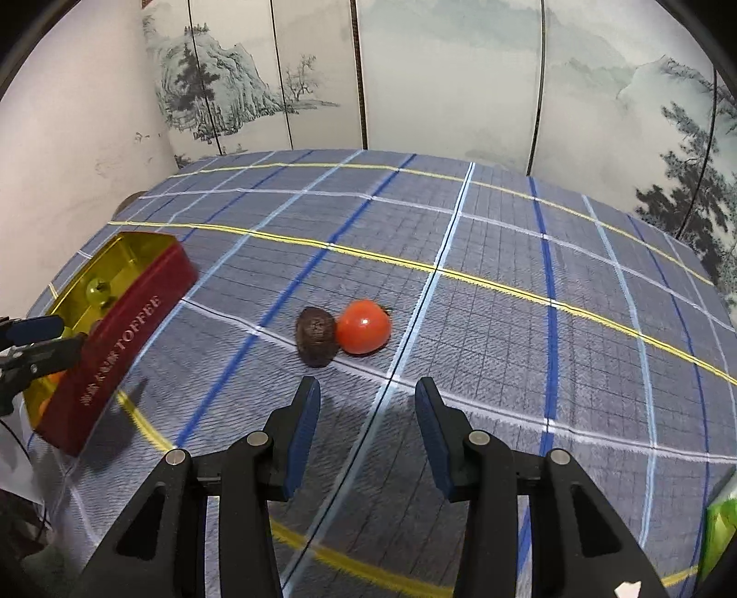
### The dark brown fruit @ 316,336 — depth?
Approx. 15.9 centimetres.

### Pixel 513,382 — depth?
Approx. 15.9 centimetres.

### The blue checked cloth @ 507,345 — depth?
Approx. 17.8 centimetres.

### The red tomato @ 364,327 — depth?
Approx. 16.5 centimetres.

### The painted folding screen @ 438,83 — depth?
Approx. 54.6 centimetres.

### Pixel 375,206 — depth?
Approx. 31.2 centimetres.

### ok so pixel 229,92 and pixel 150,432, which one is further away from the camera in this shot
Pixel 229,92.

